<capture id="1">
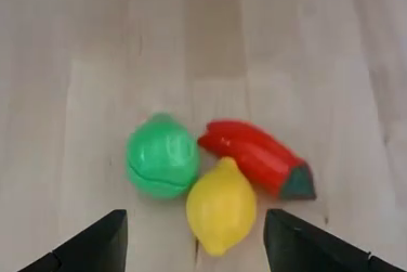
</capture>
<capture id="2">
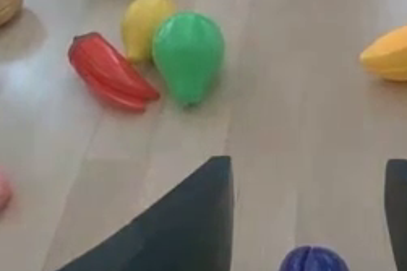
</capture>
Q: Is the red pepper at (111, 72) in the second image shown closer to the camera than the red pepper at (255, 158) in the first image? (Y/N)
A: N
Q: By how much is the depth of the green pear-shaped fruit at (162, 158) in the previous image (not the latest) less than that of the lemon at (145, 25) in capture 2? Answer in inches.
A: 7 inches
